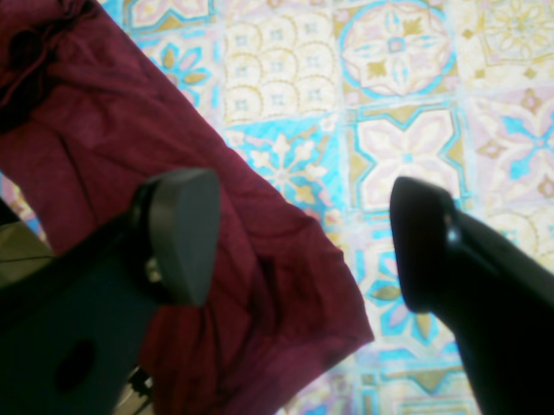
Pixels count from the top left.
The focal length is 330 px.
The point at column 103, row 107 is at a depth of 0.272 m.
The z-distance from the camera to the point at column 73, row 212 is 0.265 m.
The z-distance from the camera to the point at column 177, row 73 is 0.270 m.
Going straight from the point at column 262, row 212 to the point at column 177, row 73 covers 0.138 m.
From the lens, the point at column 262, row 212 is about 0.236 m away.
The camera sees the point at column 166, row 64 at a depth of 0.273 m.
